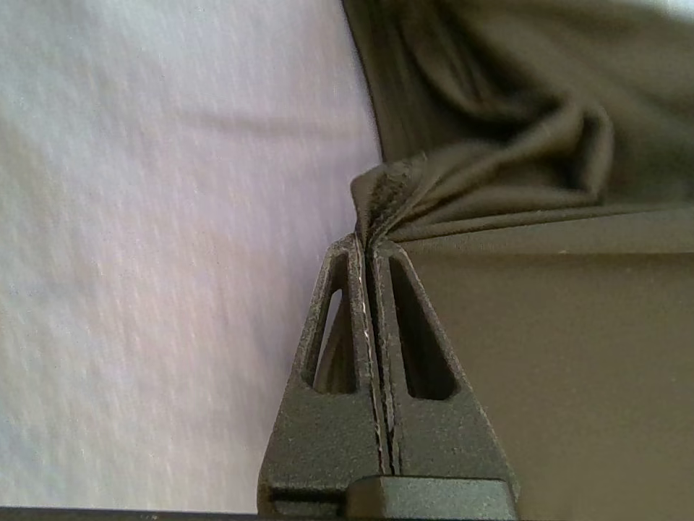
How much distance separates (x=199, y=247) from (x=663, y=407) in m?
0.19

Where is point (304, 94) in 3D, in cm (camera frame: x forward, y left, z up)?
(18.5, 1.7, 6.5)

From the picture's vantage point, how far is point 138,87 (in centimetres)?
16.8

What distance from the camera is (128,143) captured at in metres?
0.17

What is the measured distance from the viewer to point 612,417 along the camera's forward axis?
0.19 metres

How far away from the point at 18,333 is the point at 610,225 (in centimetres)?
22.2

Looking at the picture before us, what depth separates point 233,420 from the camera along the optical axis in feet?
0.56

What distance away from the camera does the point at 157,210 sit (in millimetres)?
168

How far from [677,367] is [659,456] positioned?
36mm

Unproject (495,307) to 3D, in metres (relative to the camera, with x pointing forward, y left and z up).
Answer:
(0.173, -0.053, -0.017)

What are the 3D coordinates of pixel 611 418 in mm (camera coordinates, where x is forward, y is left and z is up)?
(188, -103, -62)

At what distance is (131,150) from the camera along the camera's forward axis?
0.17 meters

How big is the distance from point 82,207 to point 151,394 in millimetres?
71

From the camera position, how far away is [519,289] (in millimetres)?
177

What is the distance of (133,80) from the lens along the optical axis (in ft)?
0.55

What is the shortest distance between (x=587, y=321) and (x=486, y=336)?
0.144ft

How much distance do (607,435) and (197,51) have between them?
21.6 cm

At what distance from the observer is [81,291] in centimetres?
16.1
